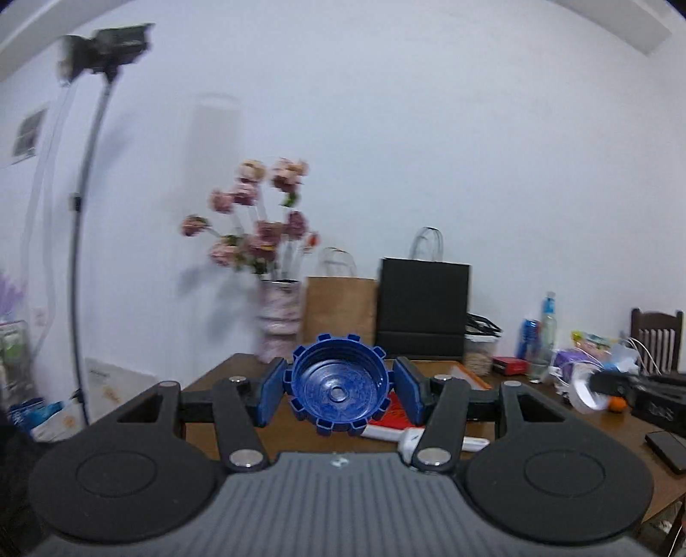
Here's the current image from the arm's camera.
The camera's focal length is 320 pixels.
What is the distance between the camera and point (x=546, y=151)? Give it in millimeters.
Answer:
Looking through the camera, point (x=546, y=151) is about 935 mm away.
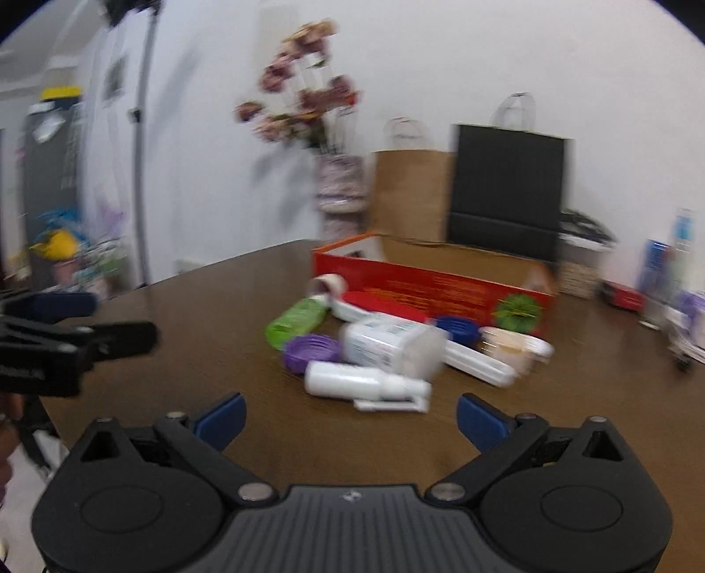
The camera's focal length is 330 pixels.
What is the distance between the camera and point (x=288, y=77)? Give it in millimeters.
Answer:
Looking through the camera, point (x=288, y=77) is about 589 mm away.
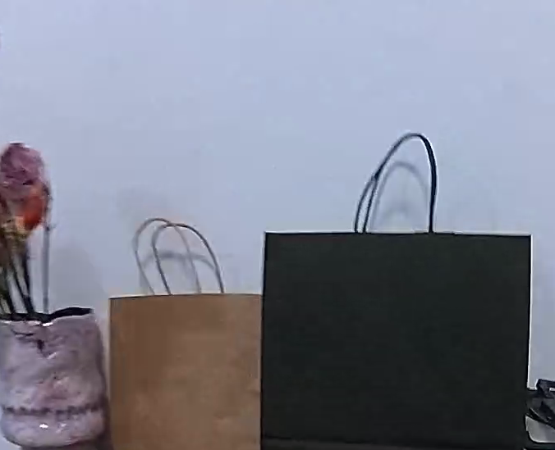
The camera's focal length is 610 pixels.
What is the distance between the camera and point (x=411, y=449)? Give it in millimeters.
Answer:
Looking through the camera, point (x=411, y=449) is about 526 mm away.
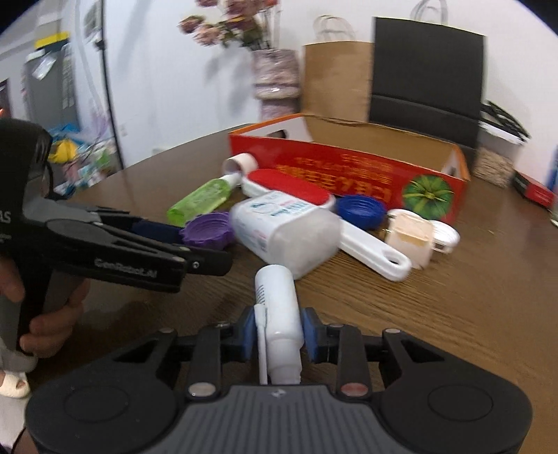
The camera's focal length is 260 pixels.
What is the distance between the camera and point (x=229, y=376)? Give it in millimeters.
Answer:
Looking through the camera, point (x=229, y=376) is about 147 mm away.
